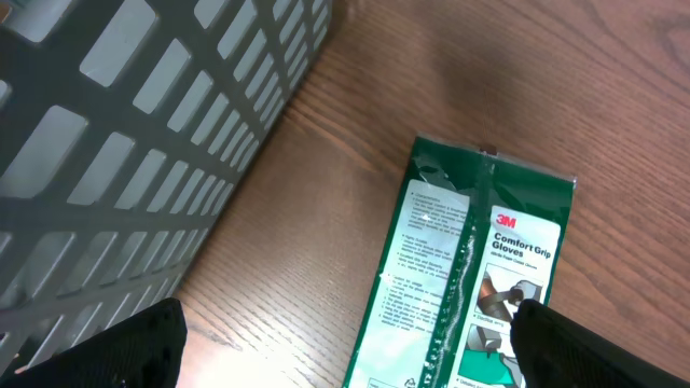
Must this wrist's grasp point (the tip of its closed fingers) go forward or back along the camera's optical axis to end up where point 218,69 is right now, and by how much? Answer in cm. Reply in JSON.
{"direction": "forward", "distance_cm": 4.9}

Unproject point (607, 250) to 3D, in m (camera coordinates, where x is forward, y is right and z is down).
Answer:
(0.289, 0.217, 0.047)

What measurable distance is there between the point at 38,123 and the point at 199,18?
2.37 inches

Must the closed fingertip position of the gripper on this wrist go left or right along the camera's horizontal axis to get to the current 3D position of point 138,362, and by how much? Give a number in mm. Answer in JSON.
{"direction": "left", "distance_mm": 45}

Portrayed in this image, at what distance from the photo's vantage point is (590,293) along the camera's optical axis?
28.4 centimetres

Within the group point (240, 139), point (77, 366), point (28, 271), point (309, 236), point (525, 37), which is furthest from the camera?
point (525, 37)

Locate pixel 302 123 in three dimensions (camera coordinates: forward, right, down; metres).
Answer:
(0.309, -0.040, -0.062)

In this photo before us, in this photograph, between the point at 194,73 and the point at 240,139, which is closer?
the point at 194,73

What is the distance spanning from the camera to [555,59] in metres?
0.314

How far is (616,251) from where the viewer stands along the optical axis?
289mm

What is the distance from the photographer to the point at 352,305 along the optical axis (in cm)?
28.6

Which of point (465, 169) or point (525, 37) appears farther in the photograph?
point (525, 37)

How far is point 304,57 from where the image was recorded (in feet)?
0.821

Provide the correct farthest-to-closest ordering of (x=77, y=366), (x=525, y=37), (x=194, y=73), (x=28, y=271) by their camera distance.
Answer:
(x=525, y=37) > (x=194, y=73) > (x=28, y=271) > (x=77, y=366)

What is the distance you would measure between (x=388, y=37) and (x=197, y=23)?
235 millimetres

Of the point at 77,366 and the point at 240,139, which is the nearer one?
the point at 77,366

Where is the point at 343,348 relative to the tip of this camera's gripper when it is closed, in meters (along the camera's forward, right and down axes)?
(0.186, -0.003, 0.091)

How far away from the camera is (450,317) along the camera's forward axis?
0.881 ft

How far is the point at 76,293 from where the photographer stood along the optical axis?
13.5 cm

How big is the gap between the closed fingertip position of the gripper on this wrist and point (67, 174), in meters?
0.090

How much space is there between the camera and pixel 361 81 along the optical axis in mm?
313

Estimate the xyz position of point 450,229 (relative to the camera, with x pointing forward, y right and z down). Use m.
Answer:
(0.281, 0.082, 0.028)

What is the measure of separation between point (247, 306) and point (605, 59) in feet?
1.255

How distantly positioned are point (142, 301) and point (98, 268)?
74 millimetres

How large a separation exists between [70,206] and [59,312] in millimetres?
52

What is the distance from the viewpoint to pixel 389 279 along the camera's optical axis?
0.280 m

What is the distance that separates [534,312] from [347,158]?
23.1cm
